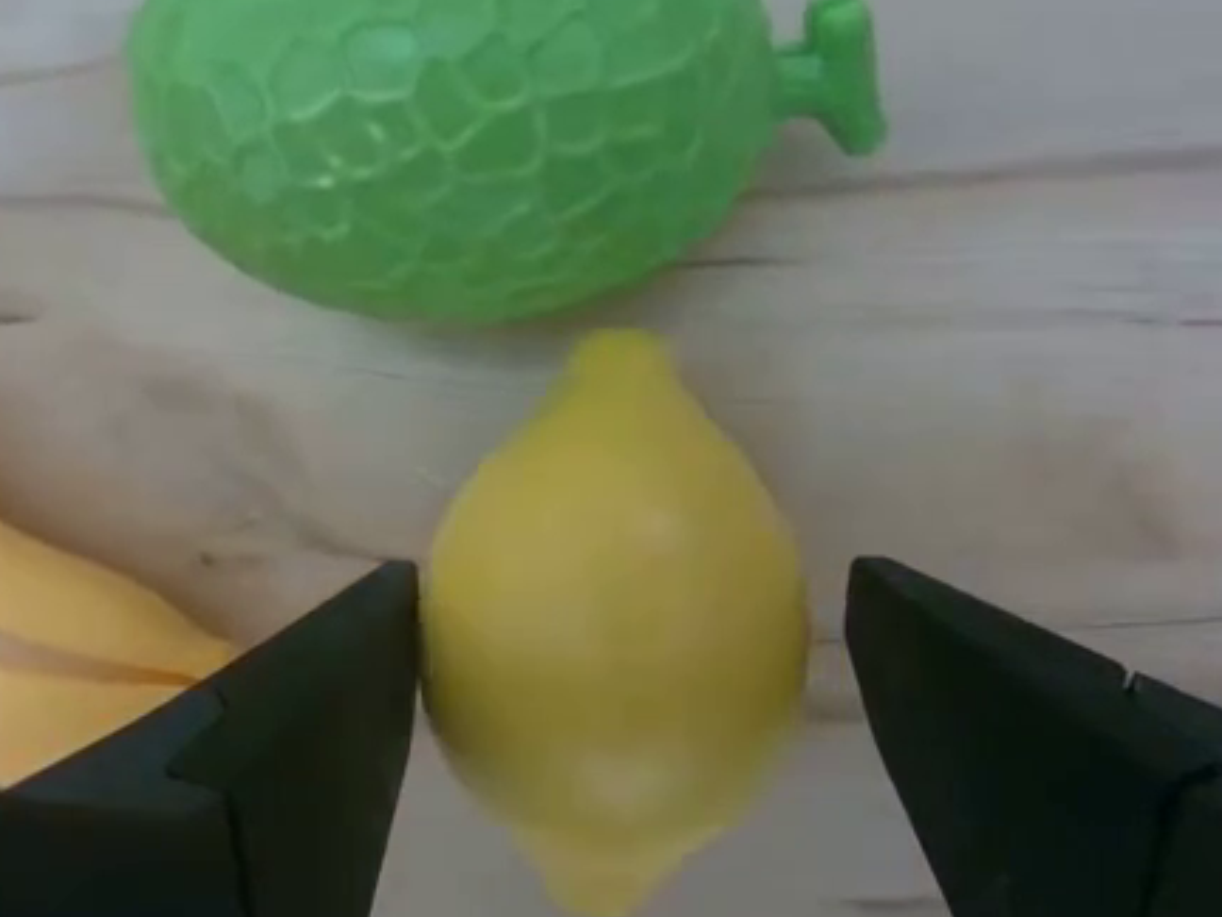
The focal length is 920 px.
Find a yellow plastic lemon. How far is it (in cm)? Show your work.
Position in the image: (612, 604)
Edge pixels: (483, 464), (749, 798)
Size in pixels = √((749 − 483)² + (798 − 464)²) = 427 px
True size ≈ 4.5 cm
Depth = focal length × true size / size in pixels = 920 × 4.5 / 427 = 9.7 cm
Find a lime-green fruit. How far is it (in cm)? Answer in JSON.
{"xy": [468, 103], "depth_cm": 8.3}
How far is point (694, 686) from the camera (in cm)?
9.0
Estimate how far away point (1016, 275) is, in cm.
11.8
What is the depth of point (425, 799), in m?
0.130
